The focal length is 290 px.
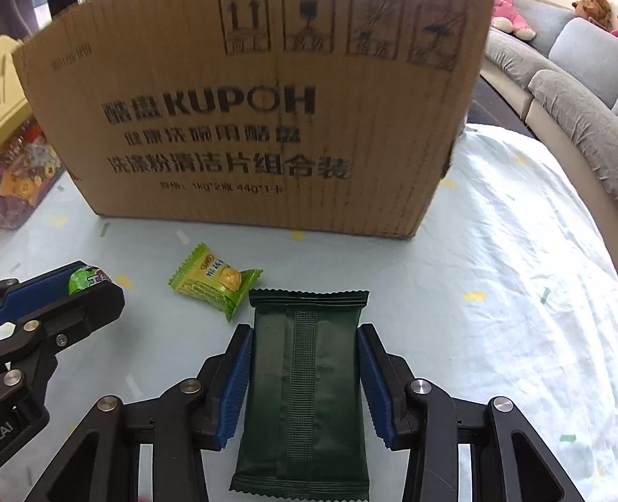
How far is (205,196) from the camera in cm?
15.4

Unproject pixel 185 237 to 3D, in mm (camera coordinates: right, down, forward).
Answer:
(-78, -9, 171)

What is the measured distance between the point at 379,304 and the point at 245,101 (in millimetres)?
115

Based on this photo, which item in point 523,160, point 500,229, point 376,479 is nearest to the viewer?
point 376,479

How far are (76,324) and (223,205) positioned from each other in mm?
103

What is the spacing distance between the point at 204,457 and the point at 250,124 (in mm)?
147

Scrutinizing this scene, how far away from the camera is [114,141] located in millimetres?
120

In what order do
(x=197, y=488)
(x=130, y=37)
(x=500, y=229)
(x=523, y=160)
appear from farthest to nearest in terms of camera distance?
(x=523, y=160) > (x=500, y=229) > (x=130, y=37) > (x=197, y=488)

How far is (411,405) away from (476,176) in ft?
0.68

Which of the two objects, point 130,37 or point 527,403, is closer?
point 130,37

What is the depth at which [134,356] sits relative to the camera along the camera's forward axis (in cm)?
12.6

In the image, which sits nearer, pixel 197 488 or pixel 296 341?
pixel 197 488

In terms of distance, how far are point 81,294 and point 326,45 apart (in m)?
0.13

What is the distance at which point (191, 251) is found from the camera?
165 mm

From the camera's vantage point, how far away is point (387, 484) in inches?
3.64

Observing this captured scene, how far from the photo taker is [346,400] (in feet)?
0.30

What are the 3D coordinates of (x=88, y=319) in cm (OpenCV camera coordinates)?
(-8.7, 2.7, 8.8)

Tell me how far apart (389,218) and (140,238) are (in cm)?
15.8

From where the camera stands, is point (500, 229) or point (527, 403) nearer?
point (527, 403)

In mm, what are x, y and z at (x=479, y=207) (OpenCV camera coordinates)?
(127, -33, 188)

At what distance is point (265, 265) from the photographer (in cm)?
15.9

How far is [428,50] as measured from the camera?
2.94 inches

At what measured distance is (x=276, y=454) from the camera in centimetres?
7.9
